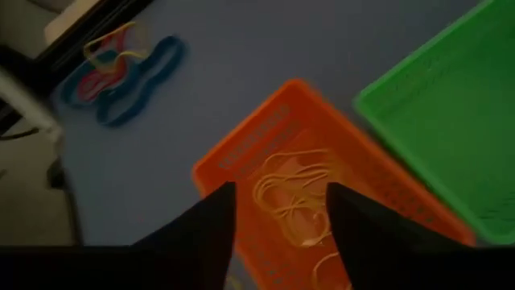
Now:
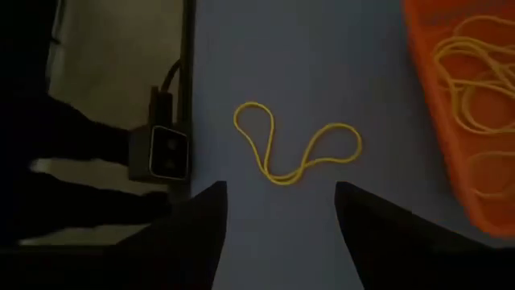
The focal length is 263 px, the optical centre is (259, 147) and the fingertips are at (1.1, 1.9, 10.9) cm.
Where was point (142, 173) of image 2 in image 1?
out of view
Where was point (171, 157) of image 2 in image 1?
out of view
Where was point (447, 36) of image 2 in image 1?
[257, 179]
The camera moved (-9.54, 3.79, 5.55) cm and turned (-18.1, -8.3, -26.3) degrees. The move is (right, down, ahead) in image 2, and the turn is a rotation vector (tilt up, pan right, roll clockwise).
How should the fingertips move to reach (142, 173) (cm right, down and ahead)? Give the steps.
In image 1: out of view, so can't triangulate
Depth by eye ≈ 20.1 cm
Right of the camera = (x - centre x) * depth / focal length = (142 - 259) * 20.1 / 263 = -8.9 cm
Down from the camera = (y - centre y) * depth / focal length = (173 - 147) * 20.1 / 263 = 2.0 cm
From the fingertips = (right, down, depth) - fingertips = (-8.9, 2.0, 20.1) - (1.1, 1.9, 10.9) = (-10.0, 0.1, 9.2) cm
Would closing now pinch that exact spot? no
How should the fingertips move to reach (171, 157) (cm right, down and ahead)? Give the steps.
In image 1: out of view, so can't triangulate
Depth by eye ≈ 22.4 cm
Right of the camera = (x - centre x) * depth / focal length = (171 - 259) * 22.4 / 263 = -7.5 cm
Down from the camera = (y - centre y) * depth / focal length = (157 - 147) * 22.4 / 263 = 0.9 cm
From the fingertips = (right, down, depth) - fingertips = (-7.5, 0.9, 22.4) - (1.1, 1.9, 10.9) = (-8.6, -1.0, 11.5) cm
Would closing now pinch that exact spot? no
